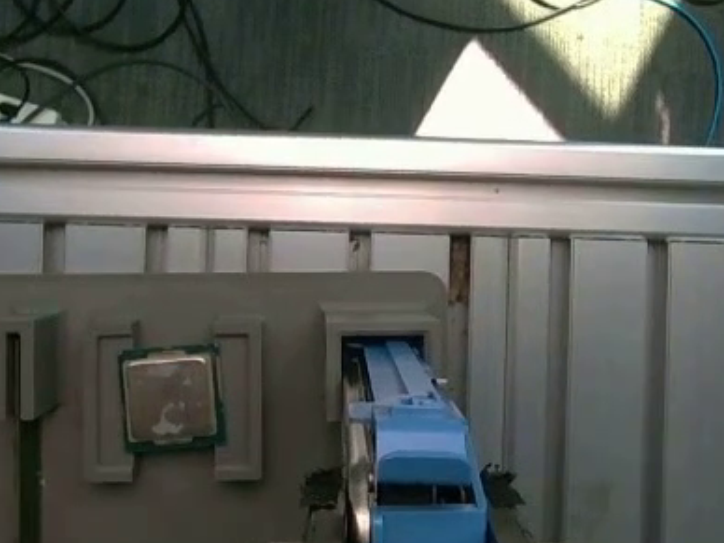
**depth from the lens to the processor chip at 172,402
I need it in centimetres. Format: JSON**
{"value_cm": 26.7}

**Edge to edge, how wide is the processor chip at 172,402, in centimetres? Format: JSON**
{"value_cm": 3.6}

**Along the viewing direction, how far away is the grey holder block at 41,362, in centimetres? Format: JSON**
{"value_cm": 26.1}

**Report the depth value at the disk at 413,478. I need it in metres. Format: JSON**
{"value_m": 0.138}

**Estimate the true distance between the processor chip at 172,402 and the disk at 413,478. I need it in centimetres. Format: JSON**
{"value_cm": 15.2}

